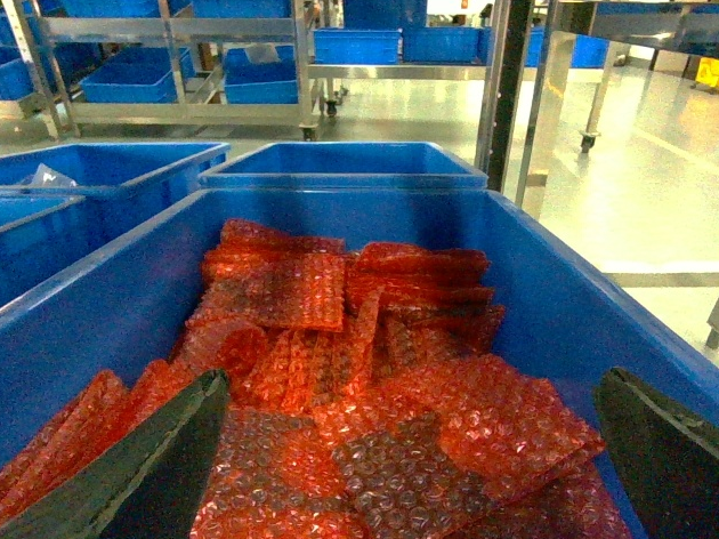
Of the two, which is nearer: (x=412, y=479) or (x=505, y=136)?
(x=412, y=479)

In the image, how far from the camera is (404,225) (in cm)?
54.9

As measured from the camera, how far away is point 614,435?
0.092 metres

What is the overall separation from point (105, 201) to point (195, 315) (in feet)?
0.806

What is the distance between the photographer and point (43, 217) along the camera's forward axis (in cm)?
45.5

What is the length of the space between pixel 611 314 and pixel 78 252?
528 millimetres

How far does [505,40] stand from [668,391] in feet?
2.161

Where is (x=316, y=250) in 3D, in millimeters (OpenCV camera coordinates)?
(-47, -20, 503)

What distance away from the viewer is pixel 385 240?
55.5 centimetres

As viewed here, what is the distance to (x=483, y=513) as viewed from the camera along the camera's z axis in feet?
0.706

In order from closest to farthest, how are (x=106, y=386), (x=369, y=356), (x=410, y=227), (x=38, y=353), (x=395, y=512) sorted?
(x=395, y=512)
(x=38, y=353)
(x=106, y=386)
(x=369, y=356)
(x=410, y=227)

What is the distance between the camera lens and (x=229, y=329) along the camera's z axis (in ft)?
1.130

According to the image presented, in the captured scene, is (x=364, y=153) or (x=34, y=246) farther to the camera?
(x=364, y=153)

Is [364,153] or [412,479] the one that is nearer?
[412,479]

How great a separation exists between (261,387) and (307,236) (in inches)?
9.37

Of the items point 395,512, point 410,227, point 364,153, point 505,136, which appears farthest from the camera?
point 364,153

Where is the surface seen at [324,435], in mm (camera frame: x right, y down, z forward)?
(-20, 98, 268)

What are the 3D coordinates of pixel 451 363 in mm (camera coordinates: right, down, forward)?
(62, 64, 308)

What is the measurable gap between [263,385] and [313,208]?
0.275m

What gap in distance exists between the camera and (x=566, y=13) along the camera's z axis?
0.654 m

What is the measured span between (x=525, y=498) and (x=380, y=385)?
11.0 centimetres

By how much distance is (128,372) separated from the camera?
13.27 inches

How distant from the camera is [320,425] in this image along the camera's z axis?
0.275 metres
